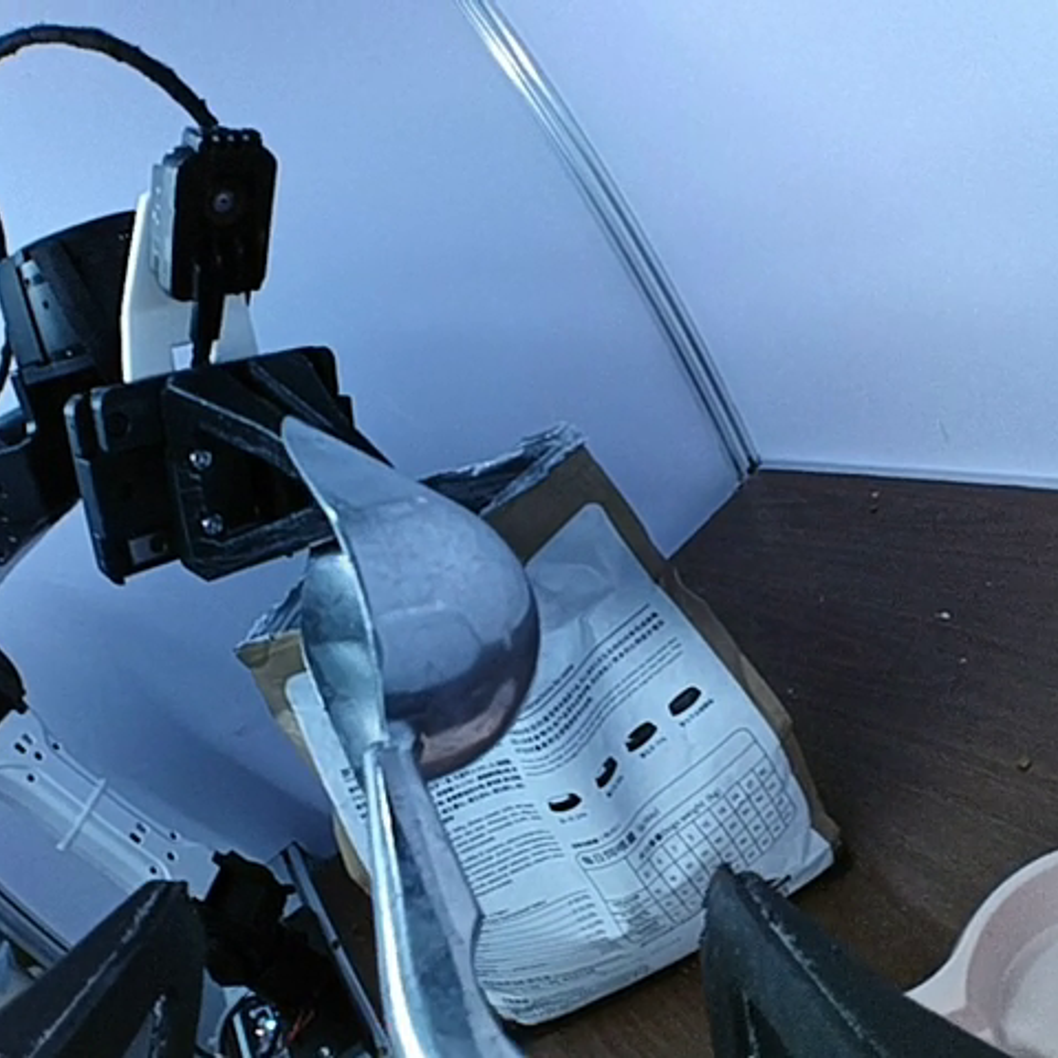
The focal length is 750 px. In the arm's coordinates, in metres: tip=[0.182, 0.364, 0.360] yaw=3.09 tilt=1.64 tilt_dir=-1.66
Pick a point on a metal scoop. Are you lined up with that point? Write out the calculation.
Metal scoop: at (419, 627)
Where the gripper would land, going straight down: (450, 924)
Offset right in the image ≈ 0.011 m (as if seen from straight overhead; perspective puts the point's pixel left of the landing spot)
Offset up in the image ≈ 0.036 m
Image right, in the arm's axes = (cos(yaw), sin(yaw)) = (cos(3.09), sin(3.09)) = (-0.999, 0.052)
Image up, in the arm's axes = (-sin(yaw), cos(yaw)) = (-0.052, -0.999)
Move = offset right × image right + offset up × image up = 0.011 × (-0.999, 0.052) + 0.036 × (-0.052, -0.999) = (-0.013, -0.035) m
New position = tip + move = (0.182, 0.364) + (-0.013, -0.035) = (0.169, 0.329) m
Distance to move = √((-0.013)² + (-0.035)²) = 0.037 m
Lined up (within 0.02 m)? 0.037 ≥ 0.02, so no
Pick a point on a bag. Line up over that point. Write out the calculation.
Bag: at (644, 770)
Where the gripper would land, going straight down: (450, 924)
Offset right in the image ≈ 0.004 m
Offset up in the image ≈ 0.220 m
Image right, in the arm's axes = (cos(yaw), sin(yaw)) = (cos(3.09), sin(3.09)) = (-0.999, 0.052)
Image up, in the arm's axes = (-sin(yaw), cos(yaw)) = (-0.052, -0.999)
Move = offset right × image right + offset up × image up = 0.004 × (-0.999, 0.052) + 0.220 × (-0.052, -0.999) = (-0.015, -0.220) m
New position = tip + move = (0.182, 0.364) + (-0.015, -0.220) = (0.167, 0.144) m
Distance to move = √((-0.015)² + (-0.220)²) = 0.221 m
Lined up before moving (within 0.02 m)? 0.221 ≥ 0.02, so no
